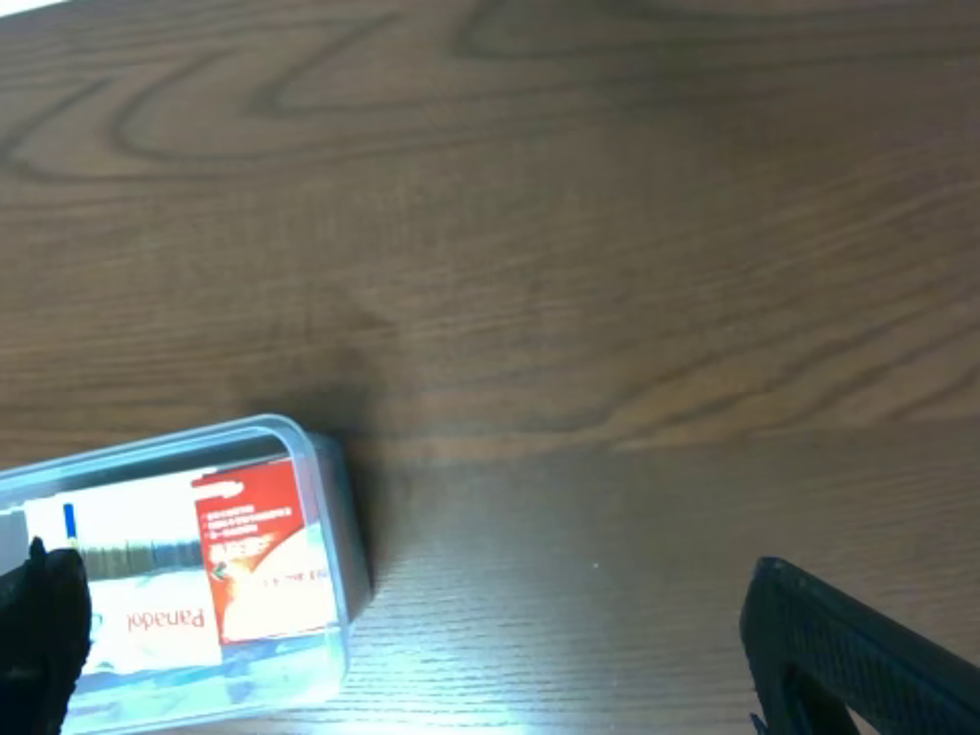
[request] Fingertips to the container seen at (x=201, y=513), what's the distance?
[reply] 278 millimetres
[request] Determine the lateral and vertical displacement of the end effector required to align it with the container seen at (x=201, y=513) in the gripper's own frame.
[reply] 113 millimetres left and 143 millimetres down
